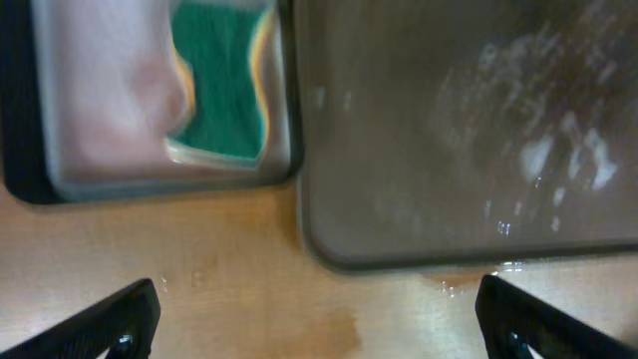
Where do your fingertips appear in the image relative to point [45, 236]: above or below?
In the image, the fingertips are below point [45, 236].

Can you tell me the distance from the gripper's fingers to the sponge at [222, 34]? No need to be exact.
The gap from the gripper tips to the sponge at [222, 34] is around 20 centimetres.

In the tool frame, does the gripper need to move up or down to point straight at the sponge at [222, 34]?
To aim directly at the sponge at [222, 34], the end effector must shift, in its own frame, up.

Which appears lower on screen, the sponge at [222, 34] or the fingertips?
The fingertips are lower in the camera image.

